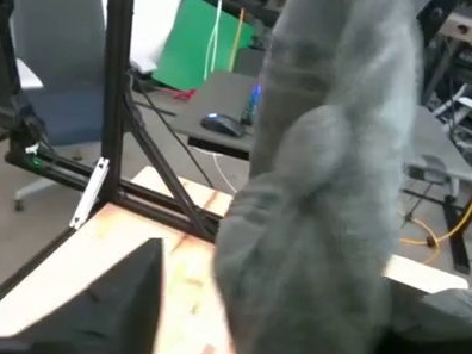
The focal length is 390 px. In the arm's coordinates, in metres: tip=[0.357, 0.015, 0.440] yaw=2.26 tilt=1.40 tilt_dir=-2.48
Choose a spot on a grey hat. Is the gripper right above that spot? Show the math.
Grey hat: at (329, 210)
Where the gripper would land: (230, 251)
Error right in the picture ≈ 0.008 m
Error up in the picture ≈ -0.028 m, after correcting for the viewing angle (in raw pixels, the point is above the landing spot)
Picture right, in the arm's axes = (cos(yaw), sin(yaw)) = (cos(2.26), sin(2.26)) = (-0.636, 0.772)
Picture up, in the arm's axes = (-sin(yaw), cos(yaw)) = (-0.772, -0.636)
Move = error right × picture right + error up × picture up = 0.008 × (-0.636, 0.772) + (-0.028) × (-0.772, -0.636) = (0.017, 0.024) m
New position = tip + move = (0.357, 0.015) + (0.017, 0.024) = (0.374, 0.039) m
Length of the move = √(0.017² + 0.024²) = 0.029 m
Lined up (within 0.02 m)? 0.029 ≥ 0.02, so no
